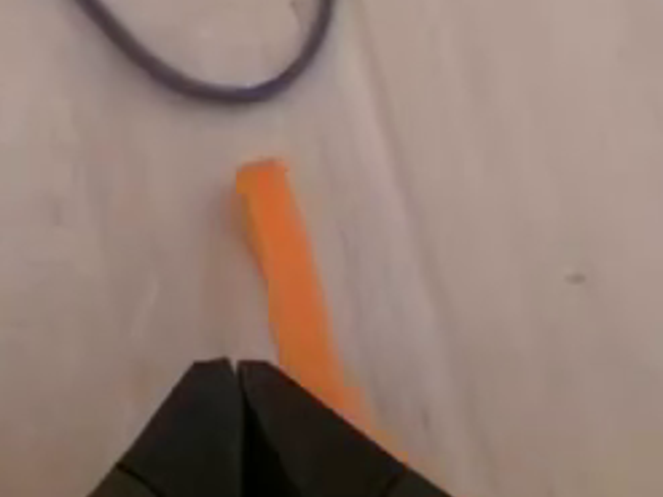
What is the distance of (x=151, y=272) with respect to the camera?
0.414 ft

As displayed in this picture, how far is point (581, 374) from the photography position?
144 millimetres

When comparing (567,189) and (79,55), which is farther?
(567,189)

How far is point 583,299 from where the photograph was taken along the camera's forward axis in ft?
0.480

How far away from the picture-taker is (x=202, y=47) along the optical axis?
0.133m

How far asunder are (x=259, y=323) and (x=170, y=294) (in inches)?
0.55

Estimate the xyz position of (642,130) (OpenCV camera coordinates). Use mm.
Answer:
(49, -19, 154)

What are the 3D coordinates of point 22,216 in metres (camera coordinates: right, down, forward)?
(-0.045, -0.005, 0.121)

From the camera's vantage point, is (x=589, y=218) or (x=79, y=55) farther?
(x=589, y=218)

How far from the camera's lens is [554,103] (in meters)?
0.150

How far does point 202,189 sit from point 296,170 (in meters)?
0.015

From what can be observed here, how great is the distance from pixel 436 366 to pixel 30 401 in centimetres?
6.1

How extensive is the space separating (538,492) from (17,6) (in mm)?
108

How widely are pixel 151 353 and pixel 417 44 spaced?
6.5 cm

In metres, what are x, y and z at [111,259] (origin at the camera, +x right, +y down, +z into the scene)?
(-0.032, 0.002, 0.125)

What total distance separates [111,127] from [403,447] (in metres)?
0.065

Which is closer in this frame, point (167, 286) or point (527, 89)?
point (167, 286)

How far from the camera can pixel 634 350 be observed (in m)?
0.148

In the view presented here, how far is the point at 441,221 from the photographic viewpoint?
5.55 inches

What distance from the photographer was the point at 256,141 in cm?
13.4

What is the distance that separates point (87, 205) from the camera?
0.409 ft
